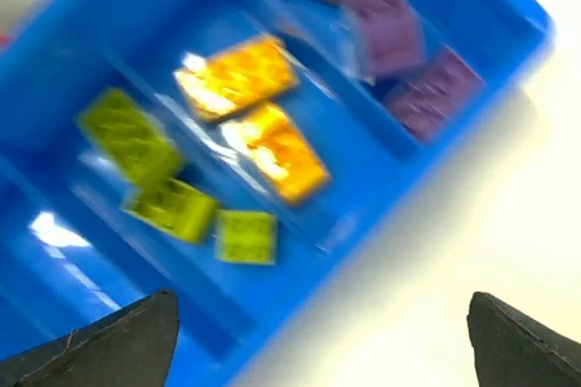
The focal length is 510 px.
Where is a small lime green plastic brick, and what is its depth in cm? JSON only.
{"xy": [247, 232], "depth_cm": 31.6}
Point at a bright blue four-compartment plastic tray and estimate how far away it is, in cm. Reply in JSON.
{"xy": [29, 249], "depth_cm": 33.0}
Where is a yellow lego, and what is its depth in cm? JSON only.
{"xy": [253, 71], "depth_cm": 31.4}
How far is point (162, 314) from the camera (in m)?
0.138
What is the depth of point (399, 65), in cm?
29.4
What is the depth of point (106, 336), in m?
0.107
